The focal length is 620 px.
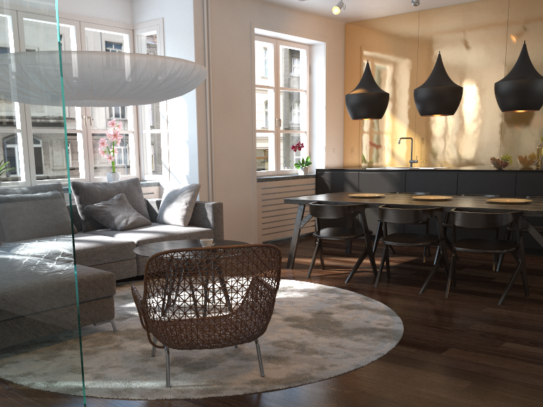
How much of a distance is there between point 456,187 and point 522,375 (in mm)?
4165

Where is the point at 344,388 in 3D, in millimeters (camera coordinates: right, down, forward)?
(353, 895, 2936)

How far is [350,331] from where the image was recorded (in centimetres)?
387

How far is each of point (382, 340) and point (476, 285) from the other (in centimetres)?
186

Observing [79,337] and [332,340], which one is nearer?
[79,337]

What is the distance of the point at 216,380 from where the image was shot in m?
3.02

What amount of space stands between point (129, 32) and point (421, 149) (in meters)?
3.82

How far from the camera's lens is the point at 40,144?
2.15 m

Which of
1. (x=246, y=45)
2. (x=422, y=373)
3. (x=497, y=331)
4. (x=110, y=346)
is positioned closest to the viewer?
(x=422, y=373)

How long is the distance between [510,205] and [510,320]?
116cm

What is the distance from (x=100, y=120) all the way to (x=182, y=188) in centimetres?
4966

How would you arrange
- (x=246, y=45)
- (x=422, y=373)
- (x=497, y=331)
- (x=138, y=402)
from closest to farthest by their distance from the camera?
(x=138, y=402) < (x=422, y=373) < (x=497, y=331) < (x=246, y=45)

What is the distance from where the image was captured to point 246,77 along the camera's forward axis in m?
7.10

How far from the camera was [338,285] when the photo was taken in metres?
5.22

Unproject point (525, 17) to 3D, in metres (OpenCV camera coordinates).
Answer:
(2.79, -2.04, 7.21)

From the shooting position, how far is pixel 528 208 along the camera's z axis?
186 inches

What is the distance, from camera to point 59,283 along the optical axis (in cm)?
216

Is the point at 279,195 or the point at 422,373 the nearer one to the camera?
the point at 422,373

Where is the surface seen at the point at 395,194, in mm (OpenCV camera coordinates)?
(1242, -84, 6328)

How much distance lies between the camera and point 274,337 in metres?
3.74

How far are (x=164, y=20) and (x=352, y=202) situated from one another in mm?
2912

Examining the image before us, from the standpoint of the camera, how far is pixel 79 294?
11.9 feet

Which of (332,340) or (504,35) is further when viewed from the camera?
(504,35)
